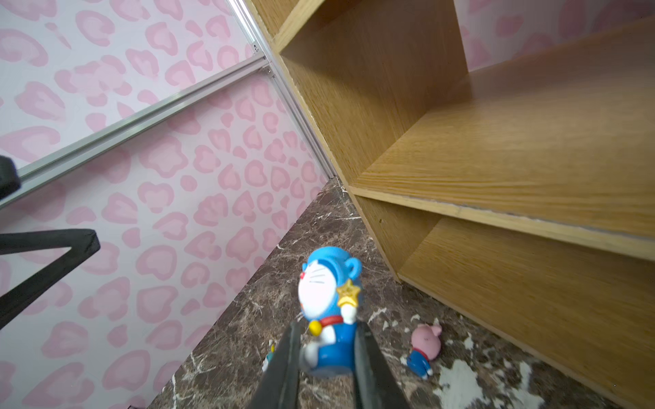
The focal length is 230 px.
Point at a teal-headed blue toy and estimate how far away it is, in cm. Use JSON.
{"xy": [328, 286], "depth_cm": 9.1}
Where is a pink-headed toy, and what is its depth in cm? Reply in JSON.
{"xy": [426, 344], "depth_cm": 24.2}
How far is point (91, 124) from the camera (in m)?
0.425
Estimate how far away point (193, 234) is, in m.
0.536
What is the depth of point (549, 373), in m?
0.200
